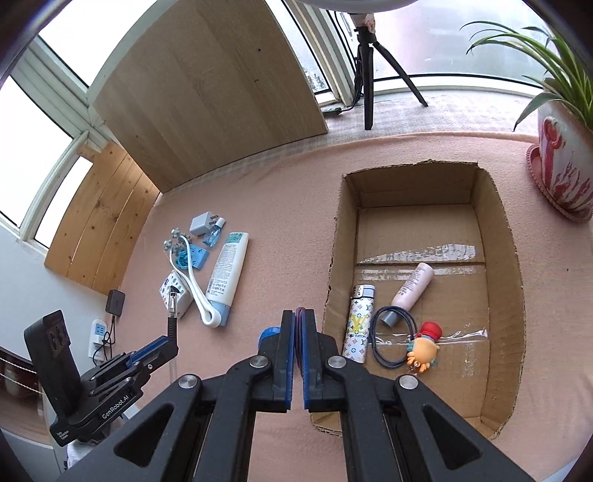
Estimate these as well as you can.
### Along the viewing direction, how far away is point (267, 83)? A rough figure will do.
About 32 centimetres.

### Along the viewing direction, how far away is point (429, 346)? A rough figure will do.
About 16 centimetres.

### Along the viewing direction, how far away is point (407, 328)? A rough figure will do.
About 20 centimetres.

